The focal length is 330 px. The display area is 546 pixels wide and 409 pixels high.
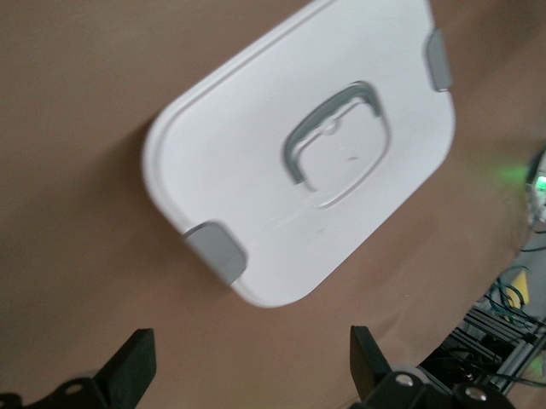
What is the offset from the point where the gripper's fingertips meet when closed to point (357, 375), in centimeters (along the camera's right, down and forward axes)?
(4.4, 0.8, -2.7)

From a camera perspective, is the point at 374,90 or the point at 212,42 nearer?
the point at 374,90

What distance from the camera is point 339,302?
0.624 m

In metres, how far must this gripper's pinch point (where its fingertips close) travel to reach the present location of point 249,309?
0.376

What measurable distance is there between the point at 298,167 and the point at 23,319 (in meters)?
0.355

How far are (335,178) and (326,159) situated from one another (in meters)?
0.024

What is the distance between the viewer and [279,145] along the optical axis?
29.3 centimetres

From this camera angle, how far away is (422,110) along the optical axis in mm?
372

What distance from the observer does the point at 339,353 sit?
665 millimetres

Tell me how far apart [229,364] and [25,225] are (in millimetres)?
357

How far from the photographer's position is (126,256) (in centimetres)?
40.9

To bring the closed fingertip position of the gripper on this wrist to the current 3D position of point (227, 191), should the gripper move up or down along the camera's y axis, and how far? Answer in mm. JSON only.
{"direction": "up", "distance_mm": 77}

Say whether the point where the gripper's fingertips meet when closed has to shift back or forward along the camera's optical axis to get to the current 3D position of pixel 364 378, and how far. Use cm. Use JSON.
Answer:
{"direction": "back", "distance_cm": 4.0}

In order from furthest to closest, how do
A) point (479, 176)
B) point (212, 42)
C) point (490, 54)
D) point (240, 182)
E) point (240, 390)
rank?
point (479, 176)
point (490, 54)
point (240, 390)
point (212, 42)
point (240, 182)

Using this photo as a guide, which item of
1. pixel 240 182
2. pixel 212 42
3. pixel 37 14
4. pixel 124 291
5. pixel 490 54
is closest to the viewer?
pixel 240 182

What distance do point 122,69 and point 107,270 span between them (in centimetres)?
23.5

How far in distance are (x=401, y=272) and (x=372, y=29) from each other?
517mm

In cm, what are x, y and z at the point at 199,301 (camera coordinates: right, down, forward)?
(-11.0, 13.4, 47.7)

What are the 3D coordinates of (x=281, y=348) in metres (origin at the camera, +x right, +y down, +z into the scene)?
(0.010, 0.247, 0.582)

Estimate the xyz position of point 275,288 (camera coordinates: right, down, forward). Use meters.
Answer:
(0.000, 0.081, 0.335)

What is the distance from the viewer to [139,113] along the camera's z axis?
0.373 meters

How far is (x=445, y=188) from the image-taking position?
2.246 feet

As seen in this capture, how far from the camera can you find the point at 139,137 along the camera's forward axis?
38.0 centimetres

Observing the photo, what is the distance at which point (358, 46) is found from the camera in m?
0.306

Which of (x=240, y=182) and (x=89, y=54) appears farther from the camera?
(x=89, y=54)

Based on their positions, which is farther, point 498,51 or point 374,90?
point 498,51

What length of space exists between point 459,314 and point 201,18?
0.898m
